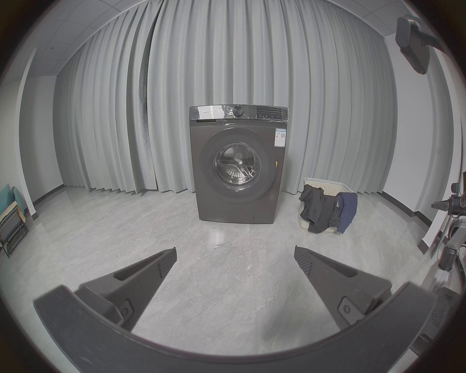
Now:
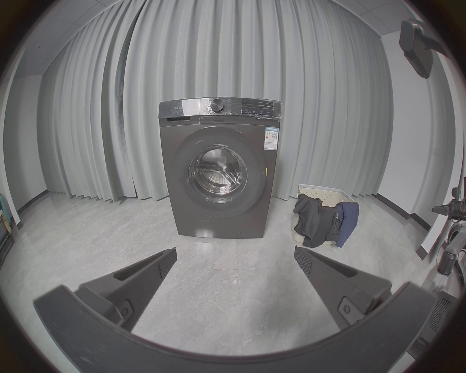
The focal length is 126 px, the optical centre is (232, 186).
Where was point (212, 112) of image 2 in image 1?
[234, 116]
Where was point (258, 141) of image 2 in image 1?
[270, 139]
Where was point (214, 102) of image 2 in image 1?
[235, 108]
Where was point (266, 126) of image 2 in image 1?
[276, 128]
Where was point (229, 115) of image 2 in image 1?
[247, 119]
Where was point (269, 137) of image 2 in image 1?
[278, 136]
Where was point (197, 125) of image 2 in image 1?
[221, 126]
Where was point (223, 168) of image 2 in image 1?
[239, 163]
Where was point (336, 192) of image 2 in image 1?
[339, 185]
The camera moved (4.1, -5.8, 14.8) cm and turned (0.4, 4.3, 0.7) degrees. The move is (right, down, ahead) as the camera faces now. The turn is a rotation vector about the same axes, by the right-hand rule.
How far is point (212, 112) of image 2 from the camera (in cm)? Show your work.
In image 1: (234, 116)
Lens distortion: too large to triangulate
Estimated depth ≈ 50.6 cm
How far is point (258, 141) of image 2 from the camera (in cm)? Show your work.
In image 1: (270, 139)
Lens distortion: small
With the camera's turn undone = (270, 139) rotated by (-0.4, -4.3, -0.7) degrees = (259, 140)
Shift in x = 259 - 258 = 1 px, too small to triangulate
Estimated depth ≈ 56.6 cm
